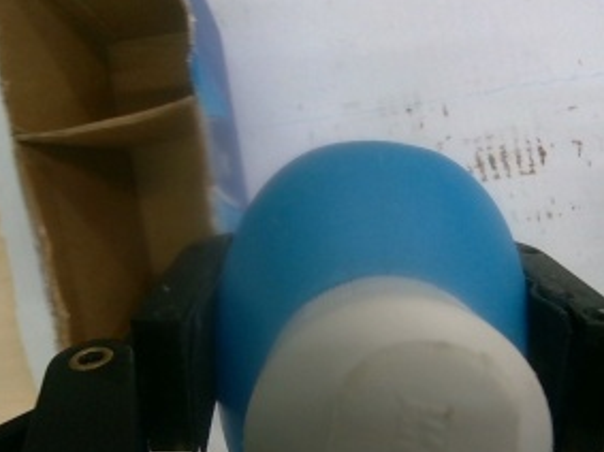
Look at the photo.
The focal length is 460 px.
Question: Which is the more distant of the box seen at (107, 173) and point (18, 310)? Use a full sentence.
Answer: For the box seen at (107, 173) versus point (18, 310), the deeper object is point (18, 310).

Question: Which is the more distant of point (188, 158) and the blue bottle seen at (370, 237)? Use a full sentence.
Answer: For point (188, 158) versus the blue bottle seen at (370, 237), the deeper object is point (188, 158).

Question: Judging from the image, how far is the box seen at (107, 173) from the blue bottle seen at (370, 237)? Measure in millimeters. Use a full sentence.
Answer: The distance from the box seen at (107, 173) to the blue bottle seen at (370, 237) is 319 mm.

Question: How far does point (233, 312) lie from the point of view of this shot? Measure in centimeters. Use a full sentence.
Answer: From the viewpoint of this photo, point (233, 312) is 8.2 cm away.

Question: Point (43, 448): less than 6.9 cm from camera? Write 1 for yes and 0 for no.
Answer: 1

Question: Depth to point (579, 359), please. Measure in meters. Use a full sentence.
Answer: Point (579, 359) is at a depth of 0.071 m.

